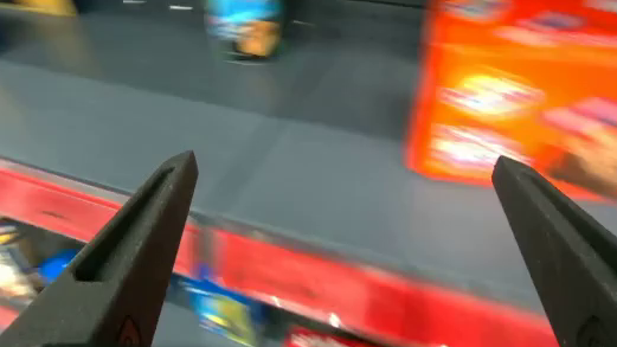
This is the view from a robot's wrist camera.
In the real scene, the orange box at pixel (x=559, y=84) and the shelf board at pixel (x=227, y=130) are separated by 26cm, point to point.
Out of the orange box at pixel (x=559, y=84) and point (x=168, y=135), the one further from the camera is point (x=168, y=135).
In the comparison between the shelf board at pixel (x=227, y=130) and point (x=75, y=308), the closer to the camera is point (x=75, y=308).
Point (x=351, y=91) lies at roughly 41cm from the camera.
